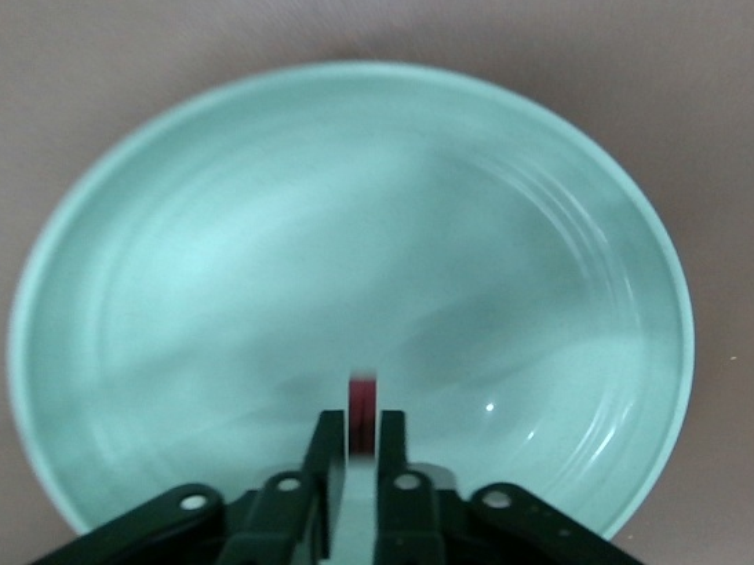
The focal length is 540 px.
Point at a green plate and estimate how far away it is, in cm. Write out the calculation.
Position in the image: (314, 223)
Edge pixels: (19, 294), (688, 301)
Size in pixels = √((688 − 19)² + (301 − 294)²) = 669 px
Actual size ≈ 18.3 cm
Depth = focal length × actual size / size in pixels = 540 × 18.3 / 669 = 14.8 cm
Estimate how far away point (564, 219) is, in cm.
15.5
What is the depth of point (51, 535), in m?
0.19
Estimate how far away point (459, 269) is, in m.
0.17
